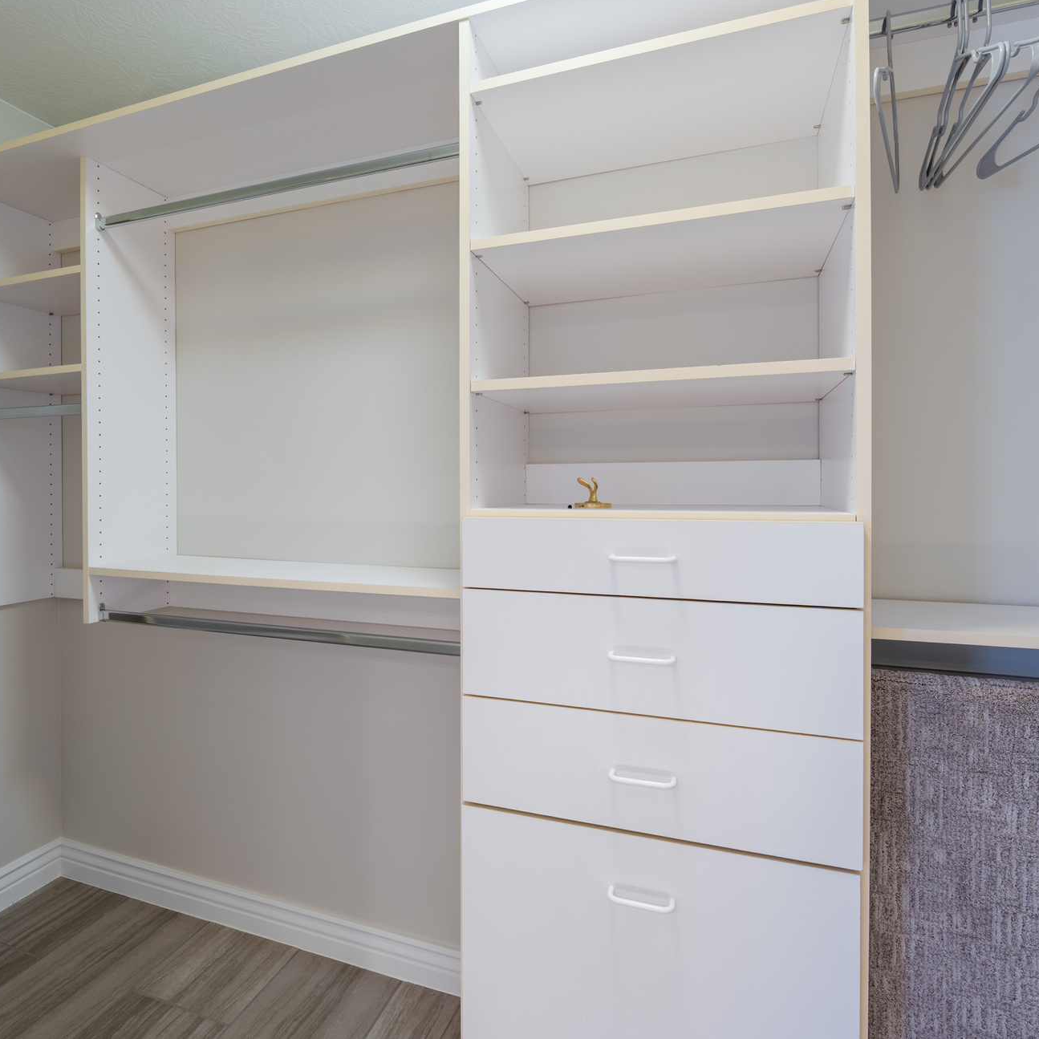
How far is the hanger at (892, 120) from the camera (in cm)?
106.9
